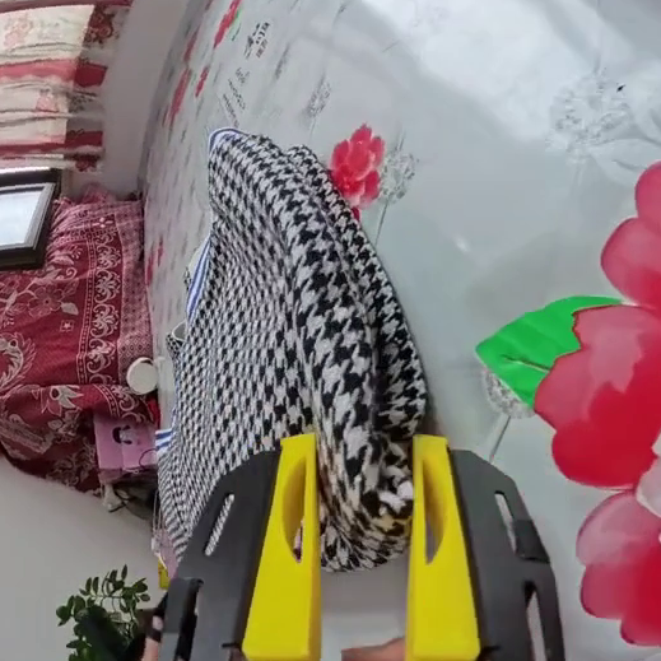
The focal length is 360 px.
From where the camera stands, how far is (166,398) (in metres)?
0.914

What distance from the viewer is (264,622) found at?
0.053 m

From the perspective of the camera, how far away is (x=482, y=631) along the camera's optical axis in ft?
0.154

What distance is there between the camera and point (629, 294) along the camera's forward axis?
105 millimetres

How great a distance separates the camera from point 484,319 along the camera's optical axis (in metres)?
0.157

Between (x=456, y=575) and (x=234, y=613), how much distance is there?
4.8 centimetres

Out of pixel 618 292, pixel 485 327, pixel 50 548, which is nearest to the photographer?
pixel 618 292

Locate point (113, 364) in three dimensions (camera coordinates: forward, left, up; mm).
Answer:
(1086, 720, -71)

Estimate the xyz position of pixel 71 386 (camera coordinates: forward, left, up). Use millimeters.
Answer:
(998, 841, -120)

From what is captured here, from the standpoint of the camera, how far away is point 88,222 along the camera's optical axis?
1.368 metres

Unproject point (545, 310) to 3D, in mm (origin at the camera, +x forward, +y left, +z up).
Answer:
(133, -86, 13)

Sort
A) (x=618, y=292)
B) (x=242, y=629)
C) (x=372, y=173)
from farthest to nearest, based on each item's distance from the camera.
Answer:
1. (x=372, y=173)
2. (x=618, y=292)
3. (x=242, y=629)

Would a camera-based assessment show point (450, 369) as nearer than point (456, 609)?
No

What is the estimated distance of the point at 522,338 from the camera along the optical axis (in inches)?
5.50

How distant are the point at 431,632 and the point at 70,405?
4.134 ft

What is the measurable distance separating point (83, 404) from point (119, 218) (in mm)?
846

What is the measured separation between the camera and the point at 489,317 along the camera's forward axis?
155 mm

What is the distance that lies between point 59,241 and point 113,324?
0.536 metres

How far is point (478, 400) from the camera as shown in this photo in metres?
0.154

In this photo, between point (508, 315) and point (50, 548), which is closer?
point (508, 315)

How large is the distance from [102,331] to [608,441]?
1.368 metres

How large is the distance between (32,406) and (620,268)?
135.7 centimetres

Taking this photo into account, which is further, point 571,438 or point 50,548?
point 50,548
